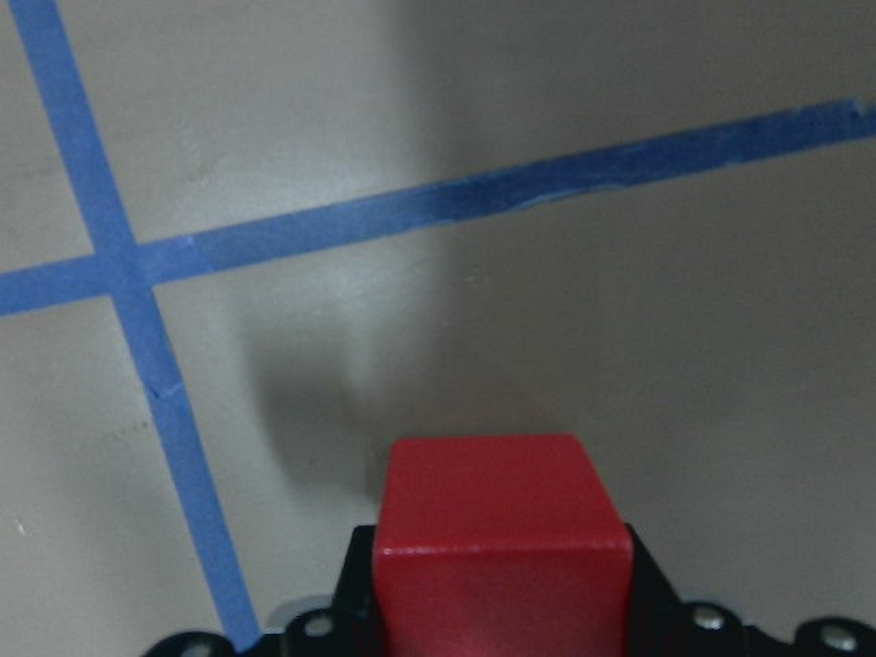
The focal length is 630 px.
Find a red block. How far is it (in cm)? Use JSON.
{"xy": [503, 546], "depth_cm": 11.8}
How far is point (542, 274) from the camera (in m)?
0.155
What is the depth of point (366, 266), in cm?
15.3
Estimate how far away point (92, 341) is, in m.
0.155
